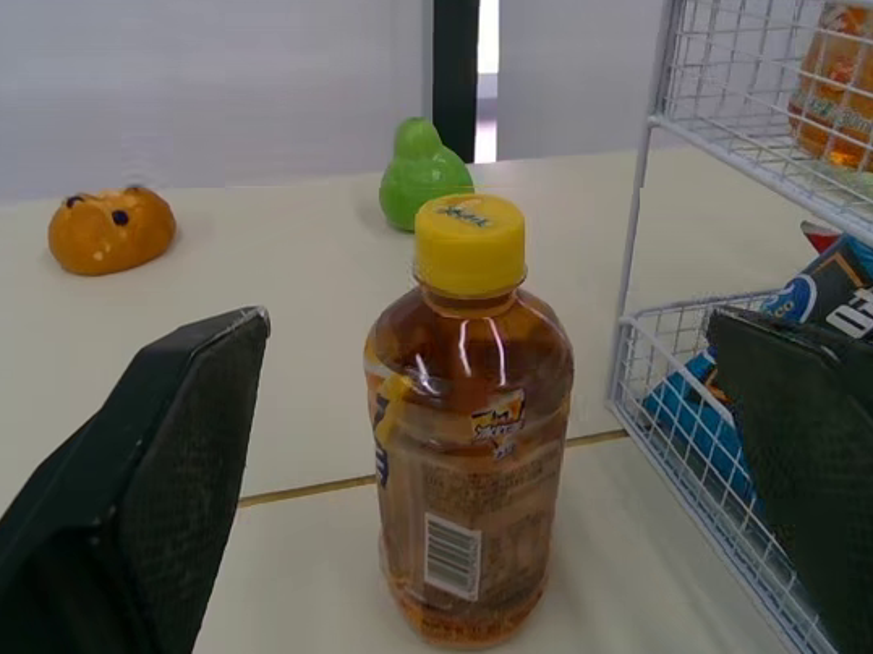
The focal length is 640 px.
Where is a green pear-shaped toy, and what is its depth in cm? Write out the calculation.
Position in the image: (425, 172)
Edge pixels: (379, 196), (447, 149)
Span in the image = √((447 - 379)² + (196 - 149)²) = 83 px
Real span ≈ 6.4 cm
Depth = focal length × real span / span in the image = 640 × 6.4 / 83 = 49.3 cm
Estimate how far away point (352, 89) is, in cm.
73.7
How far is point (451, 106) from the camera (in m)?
0.760
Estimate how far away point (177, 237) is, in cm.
49.9
